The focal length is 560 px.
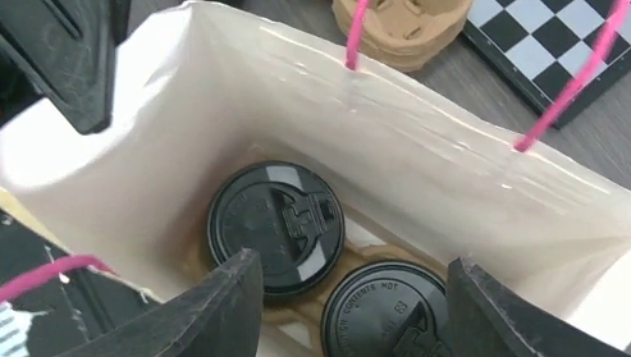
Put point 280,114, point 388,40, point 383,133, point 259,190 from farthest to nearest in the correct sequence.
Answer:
point 388,40 → point 259,190 → point 280,114 → point 383,133

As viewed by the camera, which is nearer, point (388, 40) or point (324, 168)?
point (324, 168)

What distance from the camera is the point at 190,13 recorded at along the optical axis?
226 millimetres

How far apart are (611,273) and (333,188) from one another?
0.213 meters

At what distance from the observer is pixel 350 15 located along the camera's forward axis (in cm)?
45.9

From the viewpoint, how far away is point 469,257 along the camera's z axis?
358 millimetres

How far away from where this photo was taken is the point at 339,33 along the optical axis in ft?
1.774

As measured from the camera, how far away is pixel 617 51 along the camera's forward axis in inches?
20.00

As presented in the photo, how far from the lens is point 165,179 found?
29.8cm

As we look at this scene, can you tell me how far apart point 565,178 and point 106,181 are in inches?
7.77

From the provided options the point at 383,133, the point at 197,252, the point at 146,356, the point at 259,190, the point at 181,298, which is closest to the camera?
the point at 146,356

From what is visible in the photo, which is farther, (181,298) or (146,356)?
(181,298)

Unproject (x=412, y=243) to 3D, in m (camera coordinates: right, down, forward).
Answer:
(0.073, 0.049, 0.407)

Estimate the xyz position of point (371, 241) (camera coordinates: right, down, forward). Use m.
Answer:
(0.044, 0.049, 0.429)

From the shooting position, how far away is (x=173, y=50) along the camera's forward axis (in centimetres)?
23.2

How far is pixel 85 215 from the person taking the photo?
0.256 meters

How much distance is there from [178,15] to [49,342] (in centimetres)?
32.9

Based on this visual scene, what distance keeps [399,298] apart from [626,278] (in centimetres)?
15.8

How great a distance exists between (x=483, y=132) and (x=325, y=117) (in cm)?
8.5

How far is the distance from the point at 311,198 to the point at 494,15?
0.292 meters

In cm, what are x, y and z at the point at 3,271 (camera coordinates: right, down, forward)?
(-25.1, 7.6, 46.5)

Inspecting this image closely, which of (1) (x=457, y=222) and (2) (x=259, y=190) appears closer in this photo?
(1) (x=457, y=222)

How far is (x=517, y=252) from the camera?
30.3 cm
